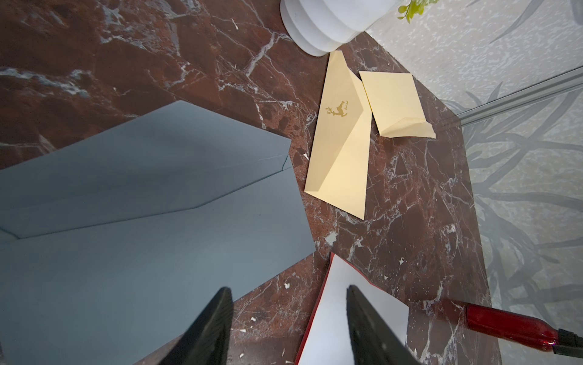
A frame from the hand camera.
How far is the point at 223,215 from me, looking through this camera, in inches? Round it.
About 7 in.
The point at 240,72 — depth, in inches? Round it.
Roughly 9 in.
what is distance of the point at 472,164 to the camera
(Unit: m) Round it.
It's about 0.64 m away.
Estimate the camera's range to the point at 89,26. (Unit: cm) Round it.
The camera is 15 cm from the point at 89,26.
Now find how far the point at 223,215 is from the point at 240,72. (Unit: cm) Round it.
Estimated: 14 cm.
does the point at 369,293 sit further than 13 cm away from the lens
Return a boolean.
True
